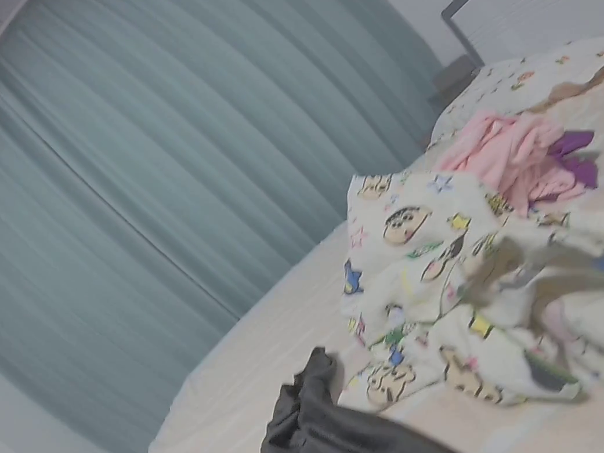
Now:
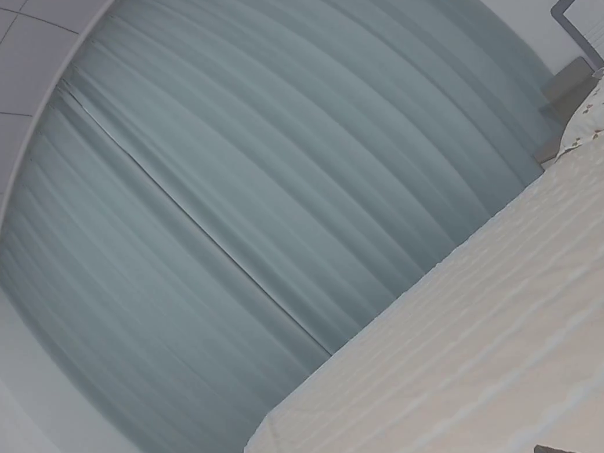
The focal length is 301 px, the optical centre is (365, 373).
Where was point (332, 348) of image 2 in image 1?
[235, 314]
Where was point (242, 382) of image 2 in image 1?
[160, 350]
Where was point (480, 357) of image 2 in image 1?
[307, 317]
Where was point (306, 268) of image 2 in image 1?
[213, 244]
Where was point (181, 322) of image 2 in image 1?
[100, 298]
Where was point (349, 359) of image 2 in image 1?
[247, 323]
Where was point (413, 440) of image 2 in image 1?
[266, 367]
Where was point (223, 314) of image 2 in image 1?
[140, 288]
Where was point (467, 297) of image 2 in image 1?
[320, 275]
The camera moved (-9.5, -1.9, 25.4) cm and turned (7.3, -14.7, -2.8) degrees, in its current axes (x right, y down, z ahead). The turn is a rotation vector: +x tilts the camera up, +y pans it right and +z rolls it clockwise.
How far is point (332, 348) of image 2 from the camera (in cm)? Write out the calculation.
In image 1: (235, 314)
Lens distortion: too large to triangulate
Depth by eye ≈ 147.0 cm
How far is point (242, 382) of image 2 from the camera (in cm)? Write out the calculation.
In image 1: (160, 350)
Lens distortion: too large to triangulate
Depth by eye ≈ 159.2 cm
